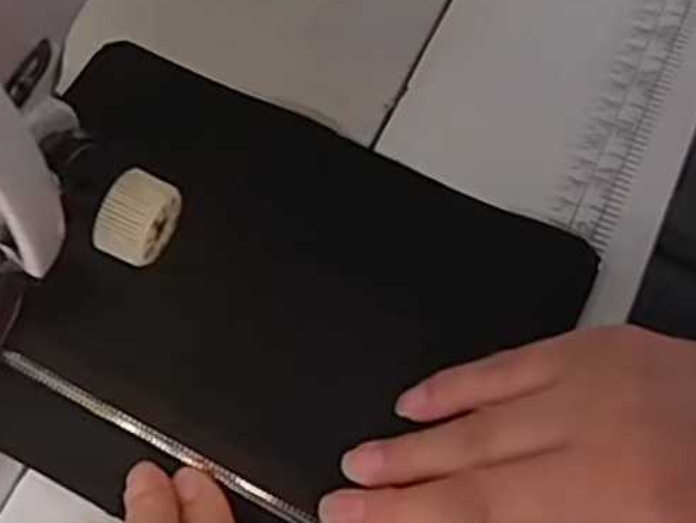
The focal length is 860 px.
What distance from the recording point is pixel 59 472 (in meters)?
0.284

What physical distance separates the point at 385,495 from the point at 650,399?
8.6 cm

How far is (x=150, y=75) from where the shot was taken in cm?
34.8

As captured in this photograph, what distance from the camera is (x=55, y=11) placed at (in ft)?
0.564

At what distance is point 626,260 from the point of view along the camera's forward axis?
1.066ft

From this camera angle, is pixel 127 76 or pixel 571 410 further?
pixel 127 76

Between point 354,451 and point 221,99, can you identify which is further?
point 221,99

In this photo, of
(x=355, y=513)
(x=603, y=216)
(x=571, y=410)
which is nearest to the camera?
(x=571, y=410)

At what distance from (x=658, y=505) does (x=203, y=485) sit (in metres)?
0.136

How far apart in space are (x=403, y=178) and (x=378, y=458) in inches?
4.35

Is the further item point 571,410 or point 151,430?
point 151,430

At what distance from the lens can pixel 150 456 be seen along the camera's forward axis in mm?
288

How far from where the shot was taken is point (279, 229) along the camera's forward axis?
343 mm

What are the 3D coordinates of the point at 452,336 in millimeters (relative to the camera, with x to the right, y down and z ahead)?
(39, 28, 330)

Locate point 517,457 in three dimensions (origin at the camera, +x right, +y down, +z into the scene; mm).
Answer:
(49, 57, 260)

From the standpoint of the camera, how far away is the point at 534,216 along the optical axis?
334 mm

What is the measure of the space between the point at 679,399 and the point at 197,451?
151 mm

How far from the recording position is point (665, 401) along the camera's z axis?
0.817ft

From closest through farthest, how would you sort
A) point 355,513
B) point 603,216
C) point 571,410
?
1. point 571,410
2. point 355,513
3. point 603,216

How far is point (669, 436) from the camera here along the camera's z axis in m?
0.243

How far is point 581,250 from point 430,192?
0.195 feet

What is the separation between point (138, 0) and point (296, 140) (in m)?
0.094

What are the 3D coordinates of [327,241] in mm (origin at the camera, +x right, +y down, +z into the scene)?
(-9, -8, 343)
